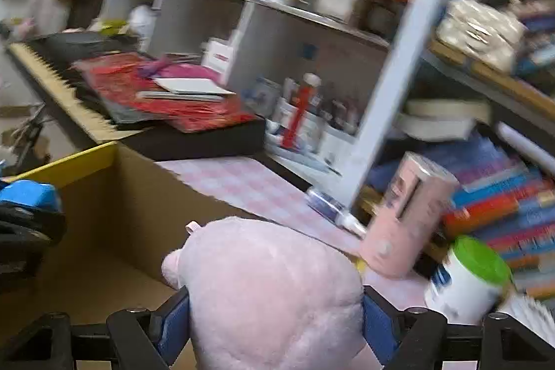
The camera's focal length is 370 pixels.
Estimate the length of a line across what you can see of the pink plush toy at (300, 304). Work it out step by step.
Physical size: about 5.8 cm
Endpoints: (190, 308), (360, 302)
Size in pixels = sqrt((360 - 190)^2 + (308 - 302)^2) = 170 px
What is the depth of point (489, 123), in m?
0.54
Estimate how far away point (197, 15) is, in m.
1.08
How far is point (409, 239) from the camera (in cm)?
47.9
